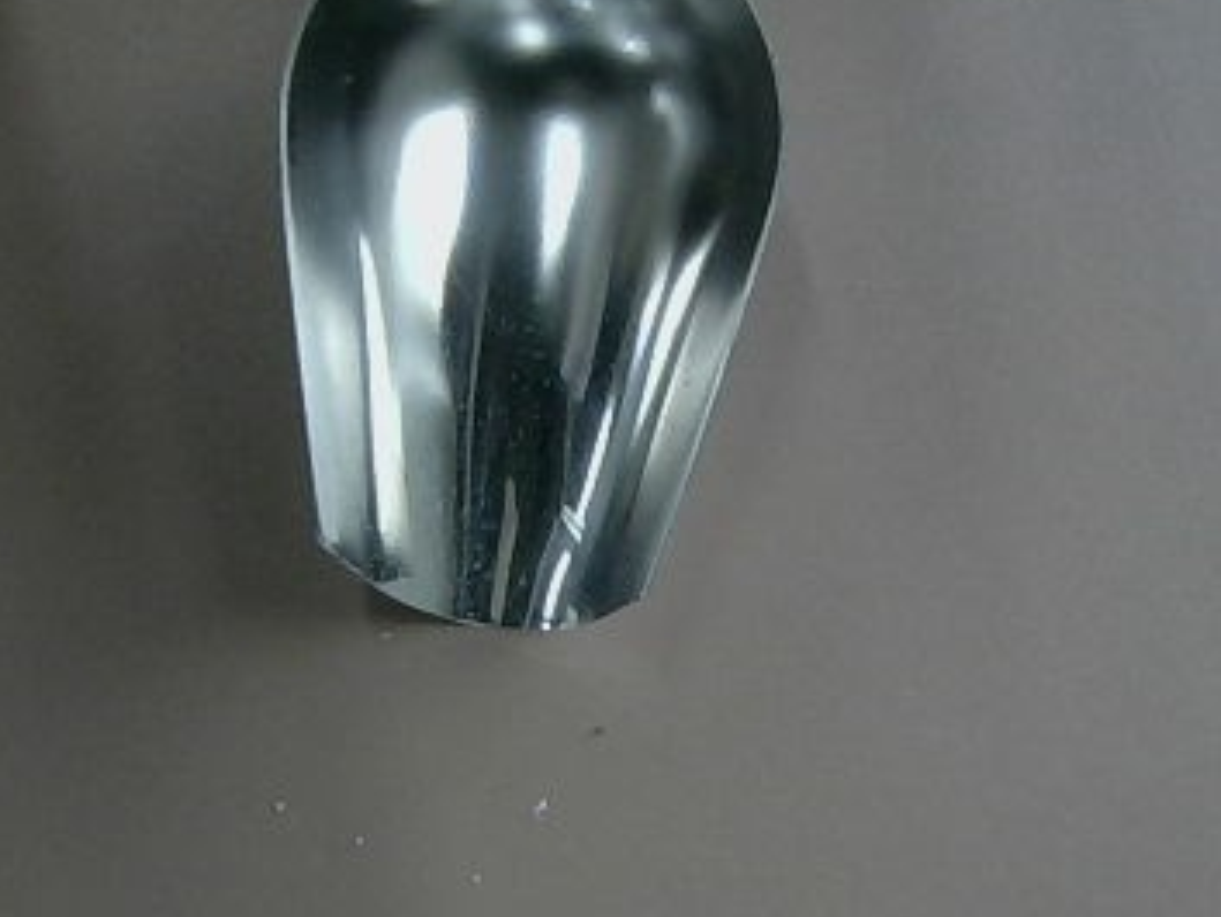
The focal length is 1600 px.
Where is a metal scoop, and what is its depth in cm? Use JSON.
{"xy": [524, 261], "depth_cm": 31.7}
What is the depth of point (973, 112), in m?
0.349
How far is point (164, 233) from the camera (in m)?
0.344
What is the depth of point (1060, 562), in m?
0.350
